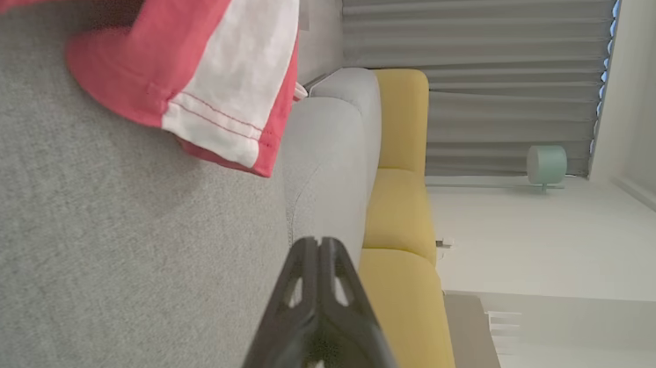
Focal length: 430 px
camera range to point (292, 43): 18 cm
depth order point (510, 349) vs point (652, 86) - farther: point (652, 86)
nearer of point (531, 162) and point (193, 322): point (193, 322)
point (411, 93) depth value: 285 cm
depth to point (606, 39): 337 cm
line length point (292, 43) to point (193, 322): 14 cm
